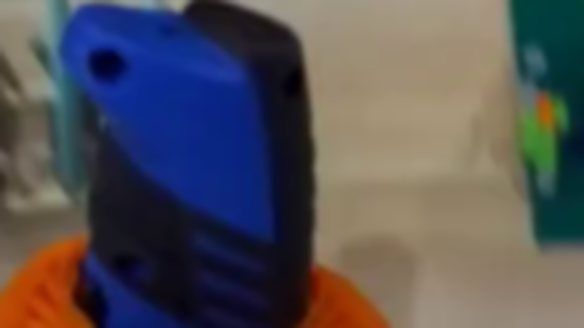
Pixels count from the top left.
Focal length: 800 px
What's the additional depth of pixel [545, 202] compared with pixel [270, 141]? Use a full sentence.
Along the viewing axis, pixel [545, 202] lies beyond pixel [270, 141] by 32.9 cm.

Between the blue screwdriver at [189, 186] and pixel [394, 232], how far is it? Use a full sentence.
A string stretched from pixel [394, 232] to the blue screwdriver at [189, 186] would measure 33.5 cm.

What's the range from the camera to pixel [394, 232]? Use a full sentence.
In camera coordinates, pixel [394, 232] has a depth of 47.7 cm.

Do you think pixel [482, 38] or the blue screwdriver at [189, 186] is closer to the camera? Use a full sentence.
Of pixel [482, 38] and the blue screwdriver at [189, 186], nearest the camera position is the blue screwdriver at [189, 186].

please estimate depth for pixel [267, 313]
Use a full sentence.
Pixel [267, 313] lies at roughly 16.0 cm from the camera.

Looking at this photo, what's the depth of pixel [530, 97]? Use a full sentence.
The depth of pixel [530, 97] is 48.1 cm.

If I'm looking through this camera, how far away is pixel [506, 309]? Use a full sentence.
The camera is separated from pixel [506, 309] by 46.1 cm.

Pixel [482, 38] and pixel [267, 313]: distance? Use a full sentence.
Measured point to point, pixel [482, 38] and pixel [267, 313] are 40.0 cm apart.

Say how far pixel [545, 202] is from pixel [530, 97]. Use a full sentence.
The real-world distance between pixel [545, 202] and pixel [530, 97] is approximately 6.0 cm.

